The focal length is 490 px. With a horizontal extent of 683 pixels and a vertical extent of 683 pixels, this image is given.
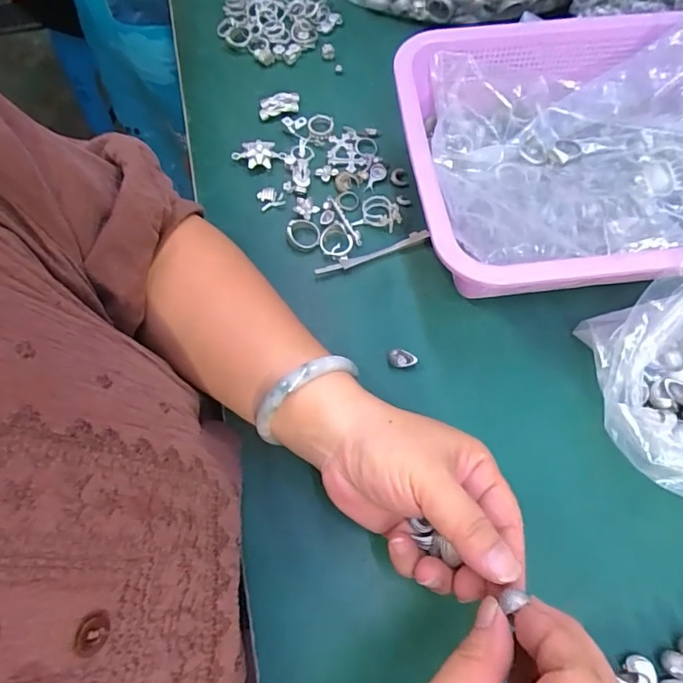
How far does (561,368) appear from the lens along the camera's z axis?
355mm

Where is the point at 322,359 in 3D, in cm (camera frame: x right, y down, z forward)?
(-1.1, 1.0, 27.4)

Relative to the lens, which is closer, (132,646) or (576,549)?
(132,646)

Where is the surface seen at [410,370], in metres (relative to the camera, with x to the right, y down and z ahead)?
(0.050, 0.021, 0.350)

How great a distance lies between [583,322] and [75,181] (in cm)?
33.1

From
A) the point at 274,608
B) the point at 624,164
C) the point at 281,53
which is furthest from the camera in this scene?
the point at 281,53

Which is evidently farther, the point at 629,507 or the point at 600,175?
the point at 600,175

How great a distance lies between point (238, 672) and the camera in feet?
0.745

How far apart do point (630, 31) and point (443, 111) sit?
0.154 meters

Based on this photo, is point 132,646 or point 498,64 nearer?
point 132,646

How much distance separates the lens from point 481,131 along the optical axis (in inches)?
15.62

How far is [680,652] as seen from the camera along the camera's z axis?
0.274 m

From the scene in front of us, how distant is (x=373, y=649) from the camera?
0.952ft

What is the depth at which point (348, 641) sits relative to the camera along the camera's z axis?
0.961 ft

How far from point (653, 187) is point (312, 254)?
25.6cm

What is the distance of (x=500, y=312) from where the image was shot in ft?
1.213

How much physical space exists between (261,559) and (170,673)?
0.116 meters

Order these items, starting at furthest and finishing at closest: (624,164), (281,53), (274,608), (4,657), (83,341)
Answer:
(281,53), (624,164), (274,608), (83,341), (4,657)

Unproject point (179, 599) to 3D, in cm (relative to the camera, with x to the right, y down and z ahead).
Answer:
(-6.9, 10.9, 20.7)

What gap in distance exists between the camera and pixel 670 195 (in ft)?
1.168

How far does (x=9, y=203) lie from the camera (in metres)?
0.209

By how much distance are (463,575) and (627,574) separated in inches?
5.56

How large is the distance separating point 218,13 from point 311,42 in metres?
0.107
